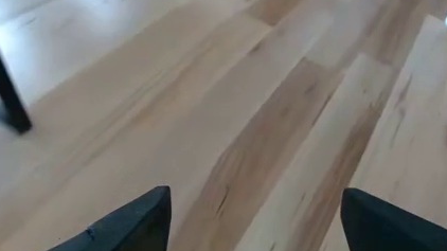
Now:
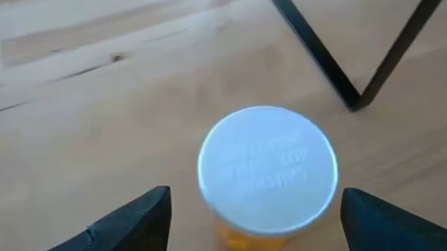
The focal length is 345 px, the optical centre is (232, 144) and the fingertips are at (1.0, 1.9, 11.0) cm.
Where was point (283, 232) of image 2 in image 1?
out of view
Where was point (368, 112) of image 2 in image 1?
[35, 133]
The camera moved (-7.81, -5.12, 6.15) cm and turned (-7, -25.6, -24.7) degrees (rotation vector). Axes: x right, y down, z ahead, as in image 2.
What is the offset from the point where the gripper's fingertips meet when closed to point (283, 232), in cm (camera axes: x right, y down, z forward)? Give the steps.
Same point in image 1: out of view, so can't triangulate
Estimated depth: about 10.1 cm
Right of the camera = (x - centre x) * depth / focal length = (283 - 232) * 10.1 / 345 = 1.5 cm
Down from the camera = (y - centre y) * depth / focal length = (232 - 144) * 10.1 / 345 = 2.6 cm
Offset = (right, down, depth) - fingertips = (1.5, 2.6, 10.1) - (1.0, 1.9, 11.0) = (0.5, 0.7, -0.9) cm
Between the fingers? yes
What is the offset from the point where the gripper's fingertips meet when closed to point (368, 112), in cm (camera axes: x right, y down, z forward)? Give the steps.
Same point in image 1: (35, 133)
Lens distortion: small
With the camera's turn undone = (35, 133) rotated by (7, 25.6, 24.7) degrees = (229, 53)
Shift in x = 229 - 368 = -139 px
Pixels from centre = 229 - 232 = -3 px
Depth = (focal length * move right - pixels from centre * move ahead) / shift = (345 * (-7.81) - (-3) * 6.15) / (-139) = (-2694.45 - (-18.45)) / (-139) = -2676 / (-139) = 19.3 cm
Right of the camera = (x - centre x) * depth / focal length = (368 - 232) * 19.3 / 345 = 7.6 cm
Down from the camera = (y - centre y) * depth / focal length = (112 - 144) * 19.3 / 345 = -1.8 cm
Offset = (right, down, depth) - fingertips = (7.6, -1.8, 19.3) - (1.0, 1.9, 11.0) = (6.6, -3.7, 8.3) cm
Between the fingers? no
